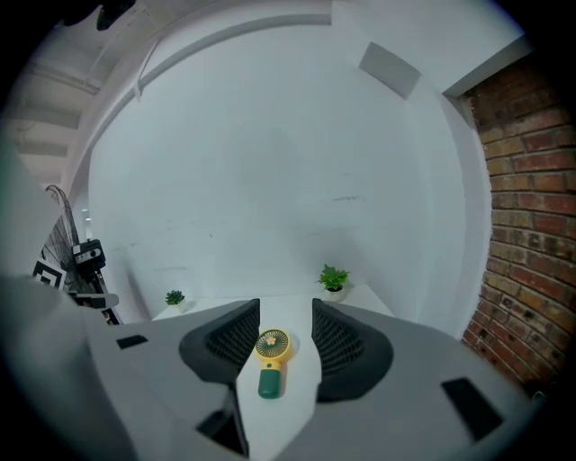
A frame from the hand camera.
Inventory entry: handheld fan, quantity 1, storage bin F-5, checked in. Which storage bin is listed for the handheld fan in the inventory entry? The handheld fan is listed in storage bin F-5.
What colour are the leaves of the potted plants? Green
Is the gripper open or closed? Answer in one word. Open
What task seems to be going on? Picking up a small handheld fan
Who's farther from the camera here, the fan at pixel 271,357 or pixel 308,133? Pixel 308,133.
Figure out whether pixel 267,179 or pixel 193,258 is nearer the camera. Pixel 267,179.
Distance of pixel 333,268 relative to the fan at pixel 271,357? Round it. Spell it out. Twenty-nine centimetres.
